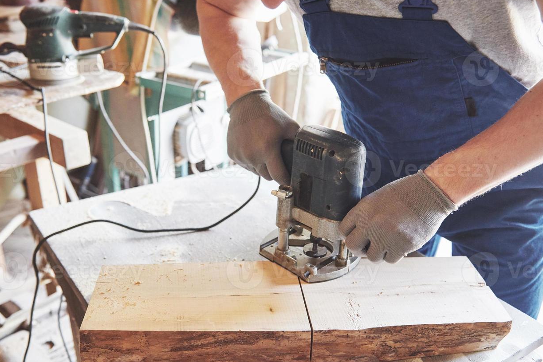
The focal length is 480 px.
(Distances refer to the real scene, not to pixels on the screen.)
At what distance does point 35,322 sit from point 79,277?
3.39 ft

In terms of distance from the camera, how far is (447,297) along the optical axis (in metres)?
0.91

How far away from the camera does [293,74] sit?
9.62ft

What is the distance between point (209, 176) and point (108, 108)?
4.84 feet

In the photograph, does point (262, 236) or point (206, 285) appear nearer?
point (206, 285)

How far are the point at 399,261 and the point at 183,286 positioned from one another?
1.51 ft

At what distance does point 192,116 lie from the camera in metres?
2.37

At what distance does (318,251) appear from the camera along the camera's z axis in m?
1.03

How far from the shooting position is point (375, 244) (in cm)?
87

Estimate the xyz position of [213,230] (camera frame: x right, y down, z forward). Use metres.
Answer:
(-0.15, 0.13, 1.22)

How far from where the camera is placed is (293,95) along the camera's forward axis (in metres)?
3.00

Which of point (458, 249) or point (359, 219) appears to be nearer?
point (359, 219)

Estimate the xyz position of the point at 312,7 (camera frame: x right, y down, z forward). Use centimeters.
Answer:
(9, -38, 104)

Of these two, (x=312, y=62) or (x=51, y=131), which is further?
(x=312, y=62)

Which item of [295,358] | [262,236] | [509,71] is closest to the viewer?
[295,358]

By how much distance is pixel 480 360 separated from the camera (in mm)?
872

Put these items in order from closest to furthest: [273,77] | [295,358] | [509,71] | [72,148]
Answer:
[295,358] → [509,71] → [72,148] → [273,77]

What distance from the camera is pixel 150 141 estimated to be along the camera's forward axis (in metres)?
2.48

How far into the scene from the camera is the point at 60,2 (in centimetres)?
316

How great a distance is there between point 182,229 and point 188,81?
129 cm

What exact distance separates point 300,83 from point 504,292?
188cm

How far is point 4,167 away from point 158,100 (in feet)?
3.44

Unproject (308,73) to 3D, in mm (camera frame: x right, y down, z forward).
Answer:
(220, -639, 2824)
